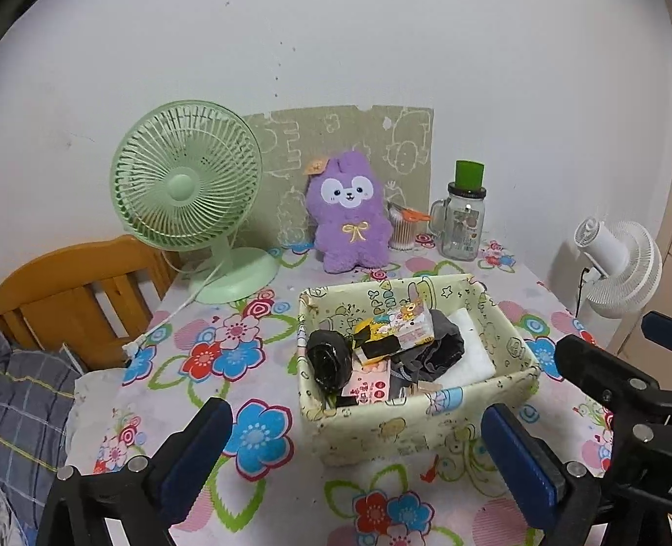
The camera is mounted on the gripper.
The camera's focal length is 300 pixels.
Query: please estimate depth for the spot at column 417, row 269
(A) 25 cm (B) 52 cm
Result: (B)
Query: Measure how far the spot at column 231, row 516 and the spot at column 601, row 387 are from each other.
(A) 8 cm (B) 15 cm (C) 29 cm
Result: (C)
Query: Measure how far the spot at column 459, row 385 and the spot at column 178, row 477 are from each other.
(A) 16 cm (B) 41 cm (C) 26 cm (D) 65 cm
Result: (C)
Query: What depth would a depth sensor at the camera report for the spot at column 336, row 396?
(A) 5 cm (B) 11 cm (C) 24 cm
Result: (C)
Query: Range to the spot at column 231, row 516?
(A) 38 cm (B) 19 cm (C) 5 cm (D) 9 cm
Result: (B)
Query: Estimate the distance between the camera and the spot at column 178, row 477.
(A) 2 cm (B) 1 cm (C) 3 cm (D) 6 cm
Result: (D)
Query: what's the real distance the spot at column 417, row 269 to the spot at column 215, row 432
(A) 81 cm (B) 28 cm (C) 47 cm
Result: (C)
